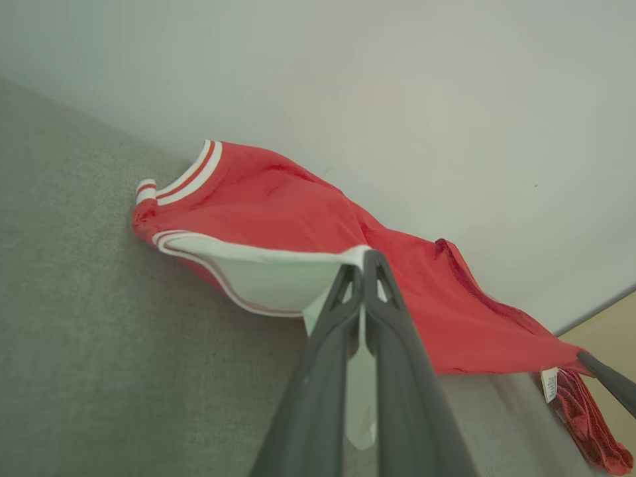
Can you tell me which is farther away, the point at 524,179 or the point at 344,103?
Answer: the point at 524,179
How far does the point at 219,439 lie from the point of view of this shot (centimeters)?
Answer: 15.6 cm
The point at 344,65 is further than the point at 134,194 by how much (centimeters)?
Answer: 15.4 cm
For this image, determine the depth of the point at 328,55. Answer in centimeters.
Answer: 39.5 cm
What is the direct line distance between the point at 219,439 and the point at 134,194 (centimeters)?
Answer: 18.2 cm
